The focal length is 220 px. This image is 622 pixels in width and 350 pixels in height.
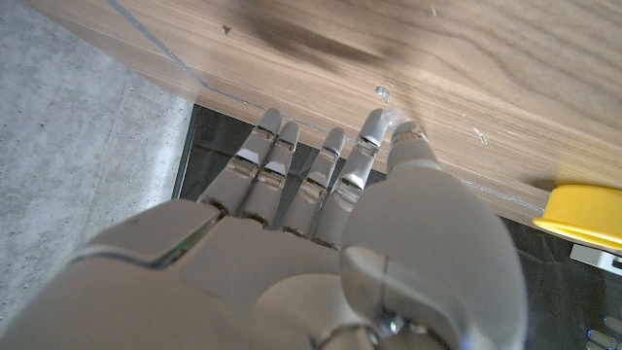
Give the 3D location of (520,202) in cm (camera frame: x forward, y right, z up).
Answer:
(41.4, 39.4, -3.6)

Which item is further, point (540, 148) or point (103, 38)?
point (103, 38)

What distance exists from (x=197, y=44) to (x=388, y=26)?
20.2 centimetres

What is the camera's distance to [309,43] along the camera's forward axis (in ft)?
0.52

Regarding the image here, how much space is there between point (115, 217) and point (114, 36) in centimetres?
44.9

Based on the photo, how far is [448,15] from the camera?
0.10m

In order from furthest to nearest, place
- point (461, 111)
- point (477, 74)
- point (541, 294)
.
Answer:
1. point (541, 294)
2. point (461, 111)
3. point (477, 74)

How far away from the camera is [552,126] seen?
0.15 m

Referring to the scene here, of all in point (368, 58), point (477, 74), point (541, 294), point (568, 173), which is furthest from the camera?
point (541, 294)

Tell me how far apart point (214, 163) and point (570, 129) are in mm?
733

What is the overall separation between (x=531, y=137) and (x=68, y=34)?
637 mm

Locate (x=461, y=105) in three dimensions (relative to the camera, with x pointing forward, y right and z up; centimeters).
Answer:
(16.7, 11.3, 5.5)

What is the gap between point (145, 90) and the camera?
529 mm

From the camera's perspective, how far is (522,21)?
0.09 metres

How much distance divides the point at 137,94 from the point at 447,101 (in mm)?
641

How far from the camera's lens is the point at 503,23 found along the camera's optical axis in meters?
0.10

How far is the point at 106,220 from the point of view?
541 mm

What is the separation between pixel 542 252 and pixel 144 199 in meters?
1.24

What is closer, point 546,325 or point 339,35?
point 339,35

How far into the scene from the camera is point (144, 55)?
33.6 centimetres

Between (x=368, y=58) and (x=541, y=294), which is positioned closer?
(x=368, y=58)

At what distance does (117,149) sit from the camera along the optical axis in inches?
19.85

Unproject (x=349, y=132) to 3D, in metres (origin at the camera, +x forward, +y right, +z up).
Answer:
(0.350, 0.056, 0.075)
